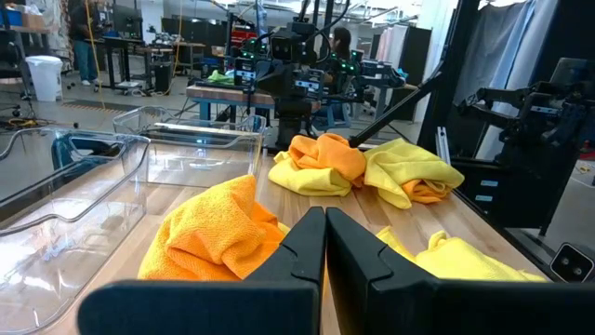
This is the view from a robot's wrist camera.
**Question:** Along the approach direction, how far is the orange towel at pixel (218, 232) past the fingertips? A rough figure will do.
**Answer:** 14 centimeters

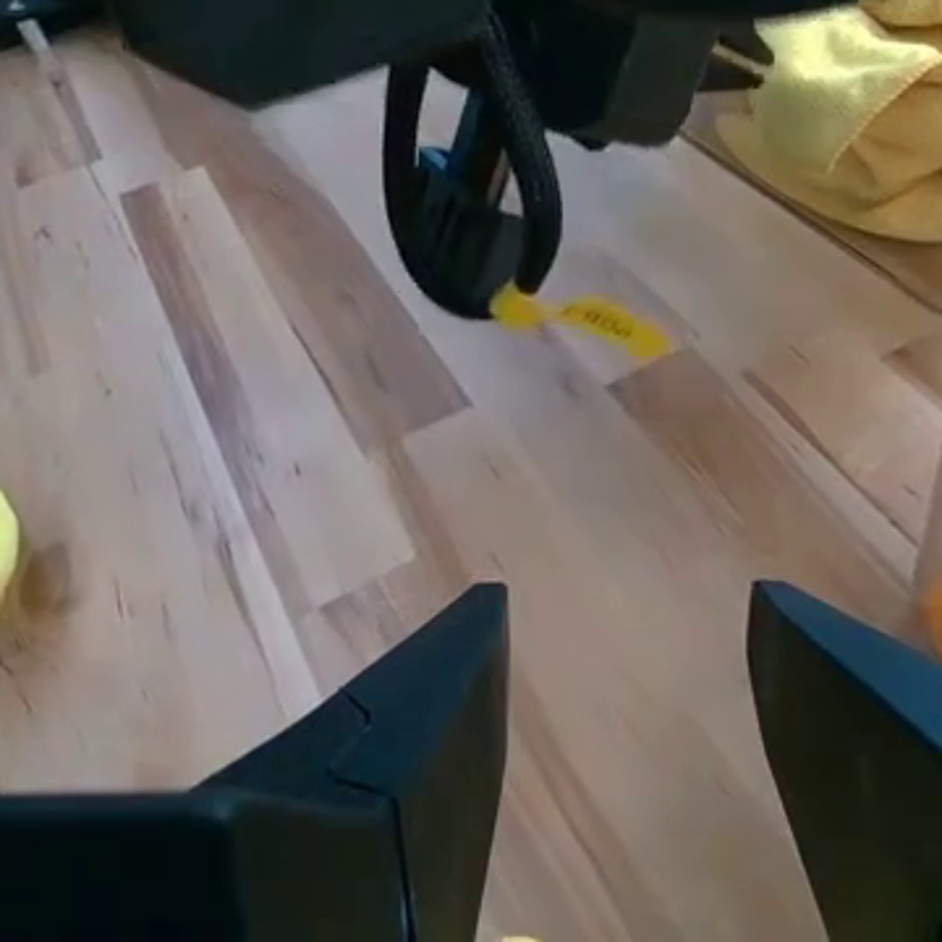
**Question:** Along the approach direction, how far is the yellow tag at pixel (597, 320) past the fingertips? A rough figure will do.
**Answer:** 24 centimeters

